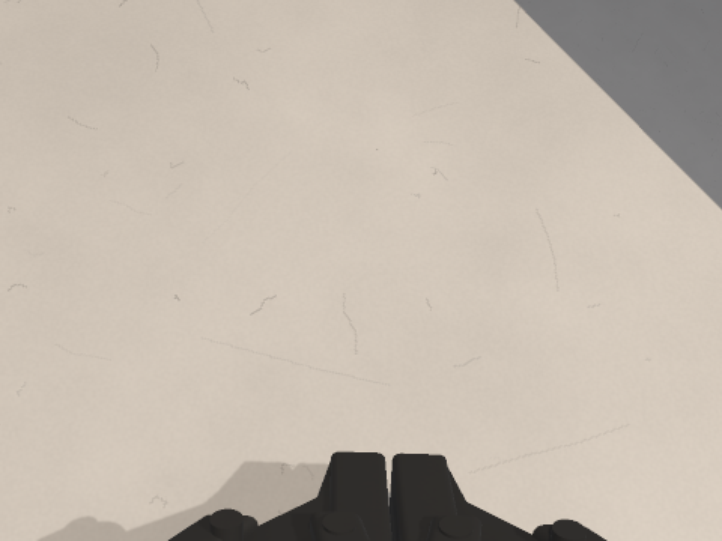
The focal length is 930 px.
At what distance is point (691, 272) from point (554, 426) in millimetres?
46

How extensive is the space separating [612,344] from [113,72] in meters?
0.119

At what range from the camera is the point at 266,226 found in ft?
0.612

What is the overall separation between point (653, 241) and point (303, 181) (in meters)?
0.073

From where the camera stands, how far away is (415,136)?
20.1 centimetres

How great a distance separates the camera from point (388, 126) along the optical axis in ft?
0.661

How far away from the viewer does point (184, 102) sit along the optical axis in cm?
19.9

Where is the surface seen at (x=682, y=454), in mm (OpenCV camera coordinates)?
(59, 34, 173)

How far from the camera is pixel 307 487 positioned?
0.534ft

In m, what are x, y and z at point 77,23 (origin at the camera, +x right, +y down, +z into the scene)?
(-0.064, -0.055, 0.207)

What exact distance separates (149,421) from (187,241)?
3.8 cm

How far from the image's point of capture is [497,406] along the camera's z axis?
0.173 meters

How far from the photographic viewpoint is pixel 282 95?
20.3cm

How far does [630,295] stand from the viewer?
0.188 meters

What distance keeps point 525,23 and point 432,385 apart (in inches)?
3.73

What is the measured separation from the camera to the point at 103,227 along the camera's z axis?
18.3 centimetres

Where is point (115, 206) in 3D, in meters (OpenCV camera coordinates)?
(-0.049, -0.013, 0.185)
